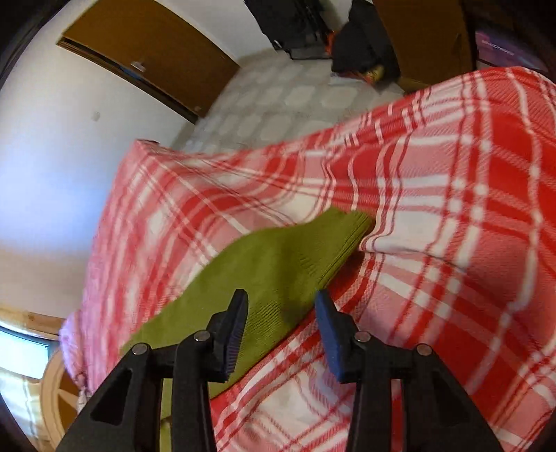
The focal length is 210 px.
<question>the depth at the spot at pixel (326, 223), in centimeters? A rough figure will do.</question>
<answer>Maybe 18 centimeters.</answer>
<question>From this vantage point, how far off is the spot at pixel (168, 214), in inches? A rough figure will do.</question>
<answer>Somewhere near 11 inches.</answer>
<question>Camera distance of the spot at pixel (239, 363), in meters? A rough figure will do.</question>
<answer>That's 0.15 meters.</answer>
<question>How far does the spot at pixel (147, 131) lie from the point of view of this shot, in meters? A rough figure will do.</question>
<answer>I'd estimate 1.59 meters.</answer>
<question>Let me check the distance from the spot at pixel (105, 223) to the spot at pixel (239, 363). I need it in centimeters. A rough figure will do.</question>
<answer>About 89 centimeters apart.</answer>
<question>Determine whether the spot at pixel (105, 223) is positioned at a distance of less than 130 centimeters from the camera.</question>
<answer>Yes</answer>
